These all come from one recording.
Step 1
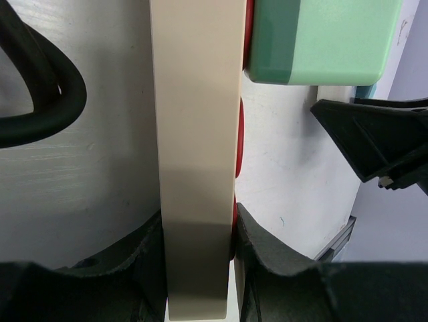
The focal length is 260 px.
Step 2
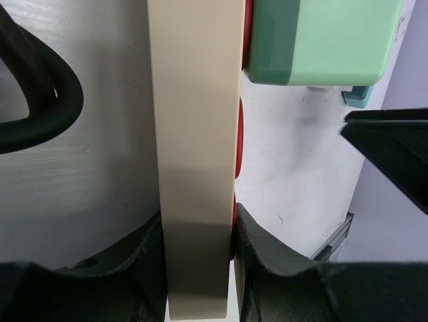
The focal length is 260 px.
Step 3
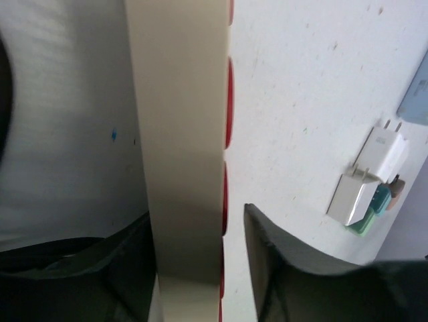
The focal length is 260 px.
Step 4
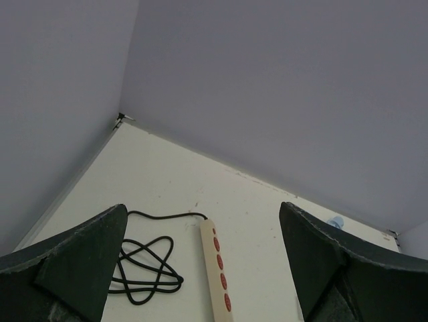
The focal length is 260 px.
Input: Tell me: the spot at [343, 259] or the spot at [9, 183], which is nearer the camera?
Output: spot at [343, 259]
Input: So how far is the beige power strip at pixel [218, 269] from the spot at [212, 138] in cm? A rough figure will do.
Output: 43
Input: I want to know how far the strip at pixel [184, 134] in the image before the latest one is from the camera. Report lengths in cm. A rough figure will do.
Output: 8
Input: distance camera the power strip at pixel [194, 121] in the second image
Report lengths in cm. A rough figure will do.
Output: 9
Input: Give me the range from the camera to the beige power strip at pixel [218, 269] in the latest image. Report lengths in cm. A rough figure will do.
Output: 60
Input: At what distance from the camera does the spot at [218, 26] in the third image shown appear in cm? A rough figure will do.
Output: 7
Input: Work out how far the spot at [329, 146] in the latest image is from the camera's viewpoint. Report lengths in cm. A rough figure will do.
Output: 82
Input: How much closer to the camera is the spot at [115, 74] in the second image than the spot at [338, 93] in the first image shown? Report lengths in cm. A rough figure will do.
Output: 15
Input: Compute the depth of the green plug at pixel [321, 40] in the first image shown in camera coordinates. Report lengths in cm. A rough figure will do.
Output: 9
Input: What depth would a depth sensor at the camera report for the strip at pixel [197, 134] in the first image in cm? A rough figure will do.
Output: 9
